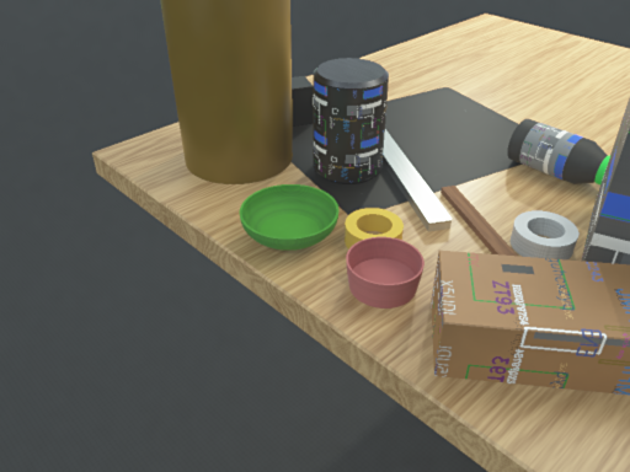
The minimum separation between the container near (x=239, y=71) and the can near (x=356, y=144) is 0.025 m.
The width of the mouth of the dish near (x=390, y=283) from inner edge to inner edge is 0.059 m.
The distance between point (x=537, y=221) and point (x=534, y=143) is 0.117 m.
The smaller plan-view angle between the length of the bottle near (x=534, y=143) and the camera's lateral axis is 46°.
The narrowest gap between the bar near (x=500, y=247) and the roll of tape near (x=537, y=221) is 0.007 m.
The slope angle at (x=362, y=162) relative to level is 90°.
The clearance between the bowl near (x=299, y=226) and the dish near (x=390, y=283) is 0.031 m.
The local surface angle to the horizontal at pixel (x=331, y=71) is 0°.
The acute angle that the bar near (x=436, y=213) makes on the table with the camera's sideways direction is 77°.
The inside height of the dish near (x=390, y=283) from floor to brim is 0.020 m.
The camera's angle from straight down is 54°.
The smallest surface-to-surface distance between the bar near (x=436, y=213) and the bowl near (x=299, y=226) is 0.082 m.
